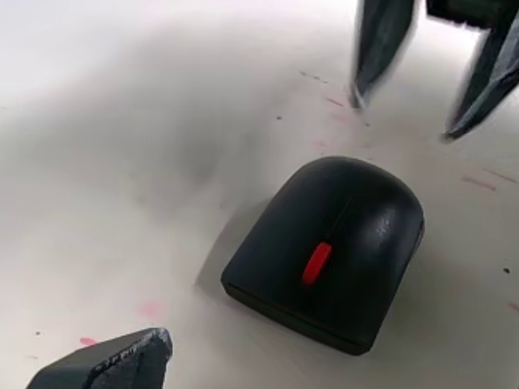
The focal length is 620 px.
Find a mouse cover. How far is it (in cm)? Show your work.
Position in the image: (352, 214)
Endpoints: (262, 212), (400, 281)
Apparent size = √((400 − 262)² + (281 − 212)²) = 154 px
Real size ≈ 6.1 cm
Depth = focal length × real size ÷ apparent size = 620 × 6.1 ÷ 154 = 24.6 cm
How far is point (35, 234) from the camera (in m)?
0.219
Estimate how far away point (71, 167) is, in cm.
25.2
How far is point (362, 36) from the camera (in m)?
0.219
